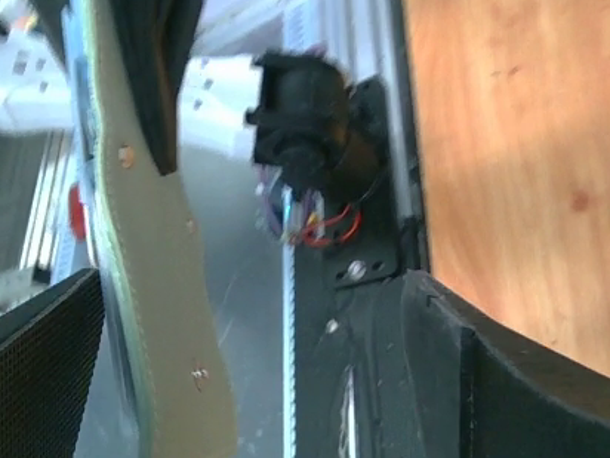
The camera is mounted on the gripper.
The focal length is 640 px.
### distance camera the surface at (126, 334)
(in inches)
about 5.7 in

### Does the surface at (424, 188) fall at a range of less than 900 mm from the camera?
yes

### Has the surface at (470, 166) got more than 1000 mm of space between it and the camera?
no

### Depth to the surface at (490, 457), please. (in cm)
about 9.1 cm

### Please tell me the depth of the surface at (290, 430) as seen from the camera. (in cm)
about 51.8 cm

